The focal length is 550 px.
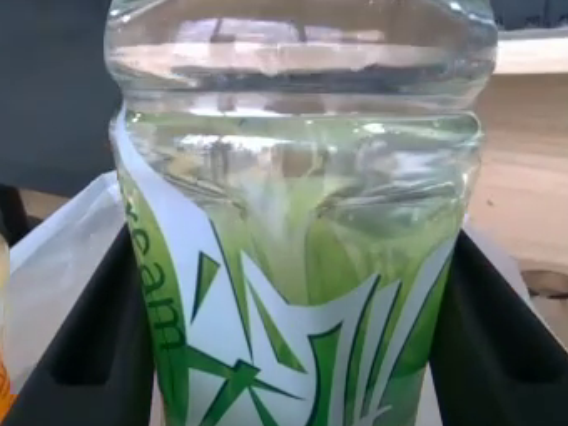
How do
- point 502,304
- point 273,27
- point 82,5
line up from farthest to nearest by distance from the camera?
point 82,5 > point 502,304 > point 273,27

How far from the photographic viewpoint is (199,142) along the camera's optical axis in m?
0.075

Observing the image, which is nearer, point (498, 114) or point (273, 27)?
point (273, 27)

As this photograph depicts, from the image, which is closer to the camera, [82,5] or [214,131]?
[214,131]

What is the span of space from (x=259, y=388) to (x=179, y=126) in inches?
1.61

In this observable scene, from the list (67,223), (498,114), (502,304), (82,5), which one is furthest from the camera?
(498,114)

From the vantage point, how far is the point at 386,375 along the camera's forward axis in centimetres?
9.0

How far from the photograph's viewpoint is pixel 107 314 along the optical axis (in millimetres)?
92

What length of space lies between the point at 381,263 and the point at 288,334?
17mm

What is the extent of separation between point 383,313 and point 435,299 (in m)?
0.014

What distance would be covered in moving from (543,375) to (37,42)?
340mm

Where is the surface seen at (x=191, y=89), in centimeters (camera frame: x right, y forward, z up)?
(-1.3, 7.7, 1.7)

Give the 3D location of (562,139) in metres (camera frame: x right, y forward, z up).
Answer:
(0.198, 0.410, 0.052)

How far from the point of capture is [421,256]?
0.086 meters

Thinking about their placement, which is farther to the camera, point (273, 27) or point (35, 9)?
point (35, 9)

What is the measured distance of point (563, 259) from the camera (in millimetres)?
435

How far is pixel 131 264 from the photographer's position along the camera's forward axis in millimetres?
103

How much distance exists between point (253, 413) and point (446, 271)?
4.1cm

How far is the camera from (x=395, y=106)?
77mm

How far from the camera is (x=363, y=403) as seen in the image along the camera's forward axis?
0.088 m

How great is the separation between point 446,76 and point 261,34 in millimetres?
26

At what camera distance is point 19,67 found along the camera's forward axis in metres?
0.346

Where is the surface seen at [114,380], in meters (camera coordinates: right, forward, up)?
(-0.025, 0.078, -0.024)
